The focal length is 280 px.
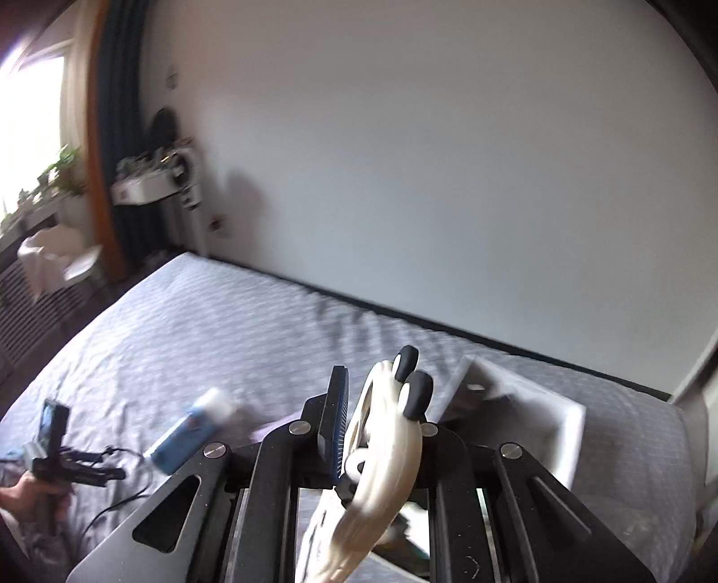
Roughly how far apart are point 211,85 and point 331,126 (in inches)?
34.75

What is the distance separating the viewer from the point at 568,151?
0.678 meters

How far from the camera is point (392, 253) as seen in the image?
1214mm

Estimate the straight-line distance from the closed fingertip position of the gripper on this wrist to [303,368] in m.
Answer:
0.390

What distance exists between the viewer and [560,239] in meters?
0.850

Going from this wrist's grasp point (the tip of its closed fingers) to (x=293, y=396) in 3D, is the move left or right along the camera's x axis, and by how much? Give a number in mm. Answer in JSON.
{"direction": "left", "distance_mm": 114}

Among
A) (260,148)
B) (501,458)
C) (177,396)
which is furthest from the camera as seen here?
(260,148)

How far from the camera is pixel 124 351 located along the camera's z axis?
1.578 feet

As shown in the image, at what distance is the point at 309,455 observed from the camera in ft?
0.242

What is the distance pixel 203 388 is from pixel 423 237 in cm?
96.8

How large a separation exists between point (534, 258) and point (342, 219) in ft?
2.778

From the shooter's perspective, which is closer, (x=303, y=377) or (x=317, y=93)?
(x=303, y=377)

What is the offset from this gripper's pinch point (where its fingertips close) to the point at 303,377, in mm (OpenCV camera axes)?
(-103, 98, 351)

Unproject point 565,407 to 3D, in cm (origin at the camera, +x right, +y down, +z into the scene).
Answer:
(30.5, 15.7, 31.2)

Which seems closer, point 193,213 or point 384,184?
point 384,184

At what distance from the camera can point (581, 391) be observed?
42.8 centimetres

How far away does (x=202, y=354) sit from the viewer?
0.506 meters

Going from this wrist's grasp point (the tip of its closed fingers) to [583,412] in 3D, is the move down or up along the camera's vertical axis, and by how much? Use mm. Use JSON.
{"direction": "down", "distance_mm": 128}

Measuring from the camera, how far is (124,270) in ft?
5.421

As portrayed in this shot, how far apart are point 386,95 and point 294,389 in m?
1.048

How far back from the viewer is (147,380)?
1.414ft

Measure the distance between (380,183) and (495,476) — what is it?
1.147 metres

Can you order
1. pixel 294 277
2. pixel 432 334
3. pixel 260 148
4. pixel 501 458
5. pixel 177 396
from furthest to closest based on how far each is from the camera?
pixel 294 277, pixel 260 148, pixel 432 334, pixel 177 396, pixel 501 458

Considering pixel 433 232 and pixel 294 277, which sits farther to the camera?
pixel 294 277

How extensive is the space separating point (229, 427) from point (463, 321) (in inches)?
43.34

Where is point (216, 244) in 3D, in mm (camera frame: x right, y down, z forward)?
(-964, -392, 1680)

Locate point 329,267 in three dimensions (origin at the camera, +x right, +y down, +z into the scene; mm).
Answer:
(-156, -175, 1403)
